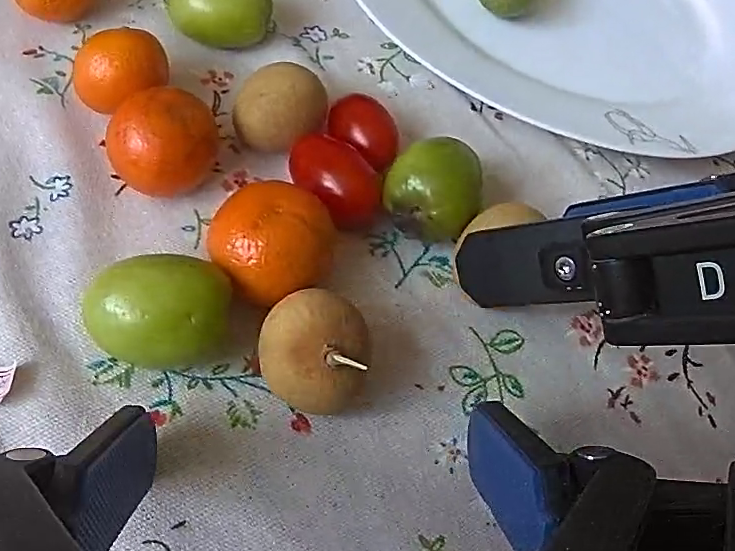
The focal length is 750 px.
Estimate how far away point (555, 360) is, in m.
0.196
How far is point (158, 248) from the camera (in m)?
0.201
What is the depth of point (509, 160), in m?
0.237
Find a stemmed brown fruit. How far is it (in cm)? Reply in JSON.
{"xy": [315, 351], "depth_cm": 16.2}
